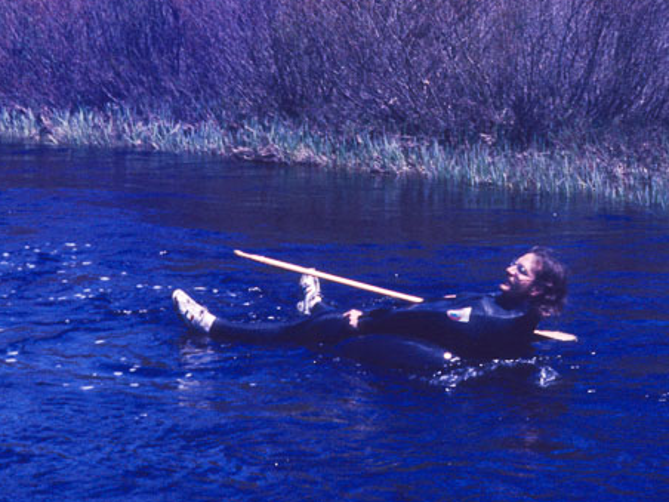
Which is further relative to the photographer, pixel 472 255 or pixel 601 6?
pixel 601 6

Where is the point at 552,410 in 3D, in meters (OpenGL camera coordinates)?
(1.38, -1.01, -8.79)

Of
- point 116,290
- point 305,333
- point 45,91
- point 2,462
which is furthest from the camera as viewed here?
point 45,91

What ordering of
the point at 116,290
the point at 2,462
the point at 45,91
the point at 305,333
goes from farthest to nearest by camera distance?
the point at 45,91 → the point at 116,290 → the point at 305,333 → the point at 2,462

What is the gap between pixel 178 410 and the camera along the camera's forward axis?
8.78 metres

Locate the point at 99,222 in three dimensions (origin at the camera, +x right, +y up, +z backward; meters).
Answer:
(-2.61, 0.31, -15.45)

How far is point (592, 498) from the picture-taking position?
7361mm

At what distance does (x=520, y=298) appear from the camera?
886 cm

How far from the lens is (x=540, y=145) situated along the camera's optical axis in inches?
725

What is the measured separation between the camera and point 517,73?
18.2 meters

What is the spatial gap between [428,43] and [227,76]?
448cm

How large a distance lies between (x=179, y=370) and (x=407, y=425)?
1910 millimetres

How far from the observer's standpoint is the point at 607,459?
7911 mm

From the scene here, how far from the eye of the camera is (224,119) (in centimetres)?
2211

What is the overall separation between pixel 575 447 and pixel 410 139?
458 inches

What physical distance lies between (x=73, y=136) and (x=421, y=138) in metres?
6.34

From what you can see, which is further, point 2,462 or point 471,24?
point 471,24

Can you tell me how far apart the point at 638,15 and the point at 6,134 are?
37.4 ft

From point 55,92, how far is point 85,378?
15.3 m

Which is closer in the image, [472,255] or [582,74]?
[472,255]

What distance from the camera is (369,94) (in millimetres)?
19748

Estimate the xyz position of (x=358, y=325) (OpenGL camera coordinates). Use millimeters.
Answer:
(170, -514, -9633)

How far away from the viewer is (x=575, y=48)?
699 inches
